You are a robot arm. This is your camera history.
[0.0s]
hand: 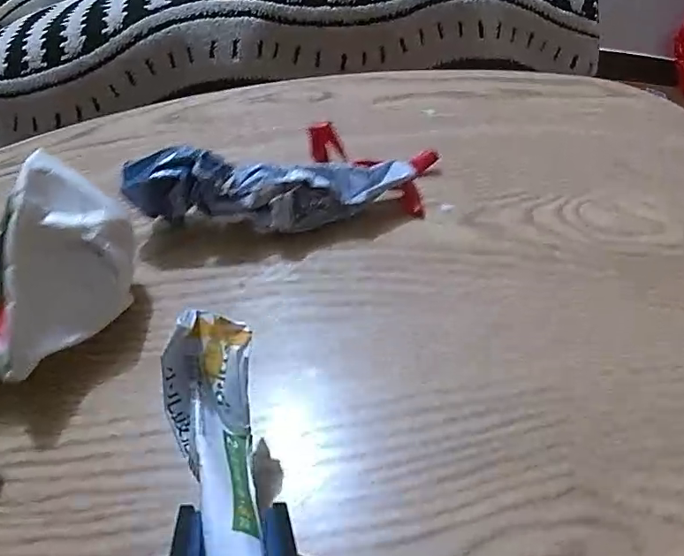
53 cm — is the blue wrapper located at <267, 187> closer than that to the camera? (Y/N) Y
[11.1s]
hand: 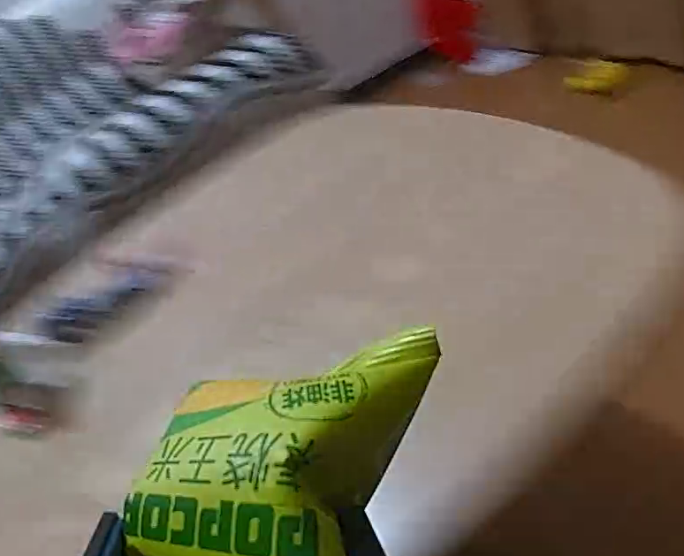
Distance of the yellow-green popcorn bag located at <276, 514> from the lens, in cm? 9.1 cm.
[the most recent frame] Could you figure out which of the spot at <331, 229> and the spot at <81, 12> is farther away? The spot at <81, 12> is more distant.
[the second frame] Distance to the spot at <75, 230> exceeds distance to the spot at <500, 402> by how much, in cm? About 67.7 cm.
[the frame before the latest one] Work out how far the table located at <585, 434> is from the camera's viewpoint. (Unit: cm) 15.7 cm.
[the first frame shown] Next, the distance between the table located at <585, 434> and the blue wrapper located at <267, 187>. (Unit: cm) About 15.6 cm, straight-line.
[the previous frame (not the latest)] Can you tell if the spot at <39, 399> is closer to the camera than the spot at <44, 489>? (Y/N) N
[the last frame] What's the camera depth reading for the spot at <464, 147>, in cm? Its depth is about 44.5 cm.
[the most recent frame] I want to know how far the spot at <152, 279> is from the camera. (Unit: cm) Estimated at 45.7 cm.
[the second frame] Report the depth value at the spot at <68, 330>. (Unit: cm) It's about 42.9 cm away.
